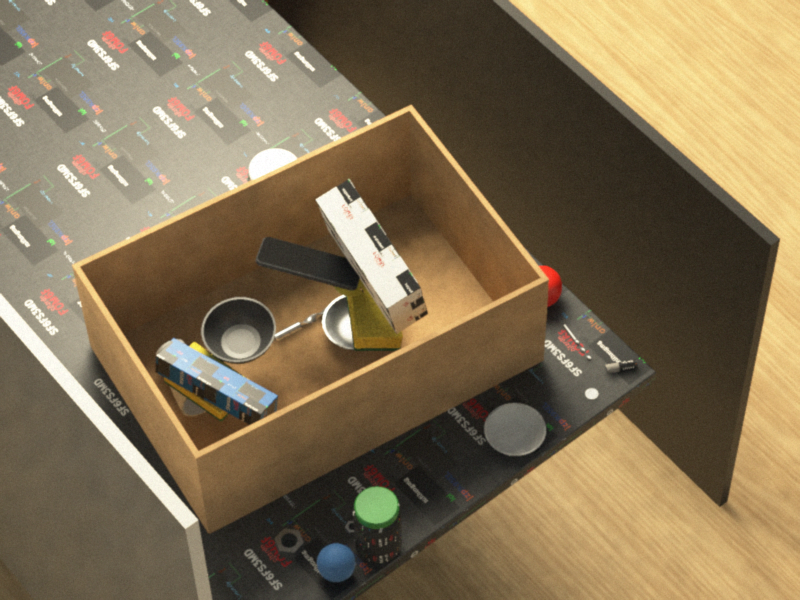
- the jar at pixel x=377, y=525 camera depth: 11 feet.
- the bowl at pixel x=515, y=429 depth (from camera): 12 feet.
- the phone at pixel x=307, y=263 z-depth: 12 feet.
